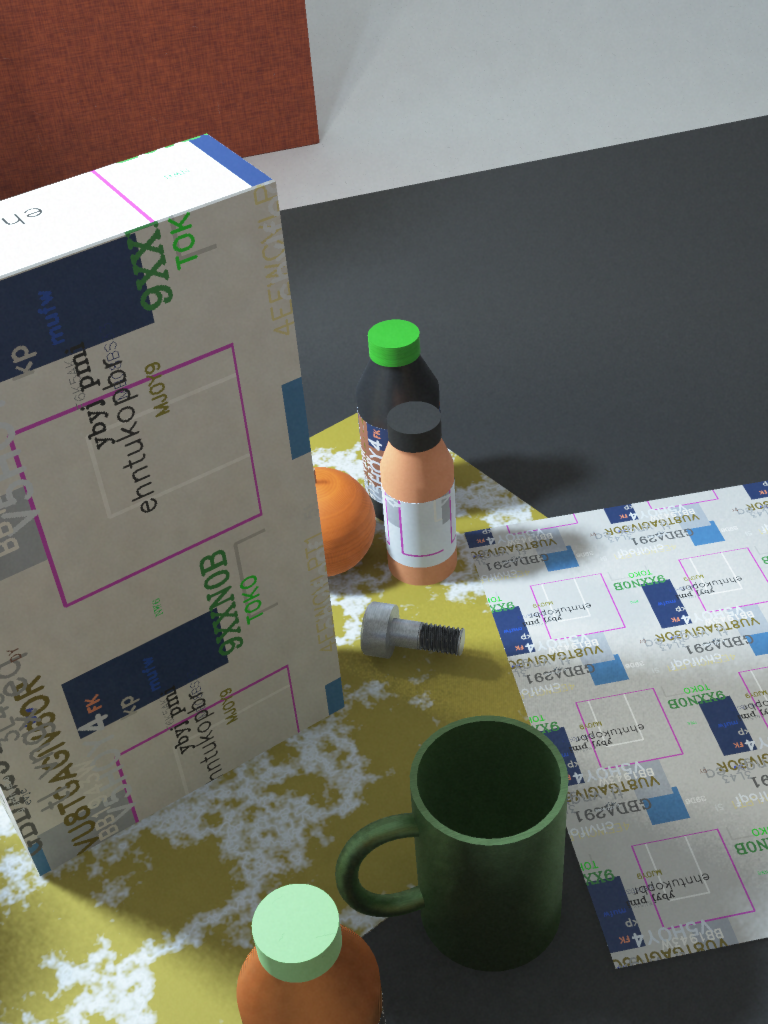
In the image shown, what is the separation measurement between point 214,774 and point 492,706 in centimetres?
15.2

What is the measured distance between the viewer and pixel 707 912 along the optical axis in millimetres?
569

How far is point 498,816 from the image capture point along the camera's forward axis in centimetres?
58.2

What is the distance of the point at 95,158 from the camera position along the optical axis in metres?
2.678

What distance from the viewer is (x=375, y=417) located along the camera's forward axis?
732 millimetres

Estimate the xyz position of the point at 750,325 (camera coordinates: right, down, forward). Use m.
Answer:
(0.274, -0.139, 0.927)

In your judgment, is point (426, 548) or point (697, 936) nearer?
point (697, 936)

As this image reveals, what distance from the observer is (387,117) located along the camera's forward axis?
288.9cm

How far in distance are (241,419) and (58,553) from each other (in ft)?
0.306

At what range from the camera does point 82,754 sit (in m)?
0.577

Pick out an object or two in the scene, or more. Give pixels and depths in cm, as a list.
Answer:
- bottle (418, 496): 69.4 cm
- bolt (404, 633): 68.4 cm

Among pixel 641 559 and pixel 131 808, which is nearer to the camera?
pixel 131 808

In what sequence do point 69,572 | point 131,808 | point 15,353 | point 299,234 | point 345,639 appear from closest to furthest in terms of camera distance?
point 15,353, point 69,572, point 131,808, point 345,639, point 299,234

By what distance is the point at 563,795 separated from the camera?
1.657ft

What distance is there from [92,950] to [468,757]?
198 millimetres

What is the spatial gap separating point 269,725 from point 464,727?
0.144m

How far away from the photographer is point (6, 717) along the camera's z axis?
538mm

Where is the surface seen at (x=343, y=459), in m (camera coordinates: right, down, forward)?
(-0.027, -0.035, 0.836)
